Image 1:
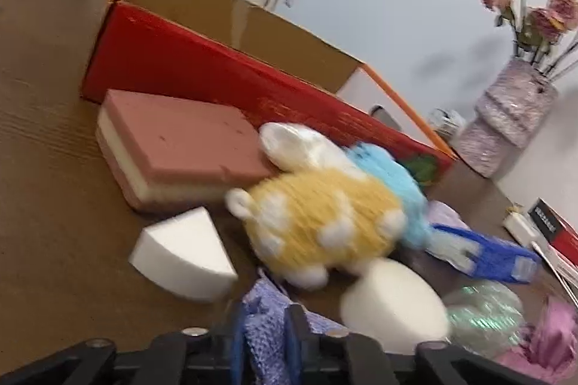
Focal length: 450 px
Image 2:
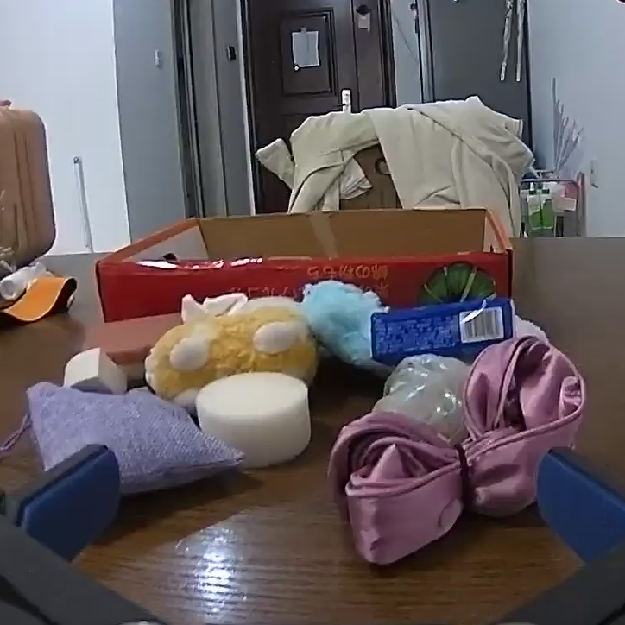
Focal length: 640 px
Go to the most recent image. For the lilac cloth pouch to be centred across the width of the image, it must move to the right.
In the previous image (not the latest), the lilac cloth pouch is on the right.
